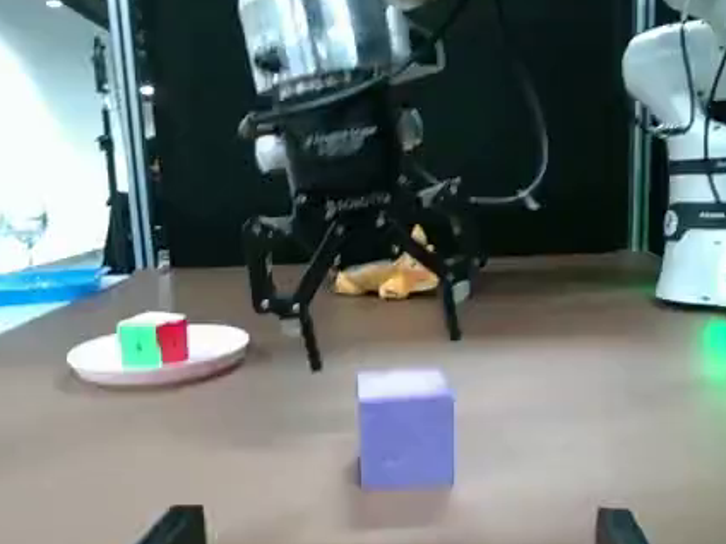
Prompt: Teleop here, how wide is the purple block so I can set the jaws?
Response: The real-world width of the purple block is close to 6.0 centimeters.

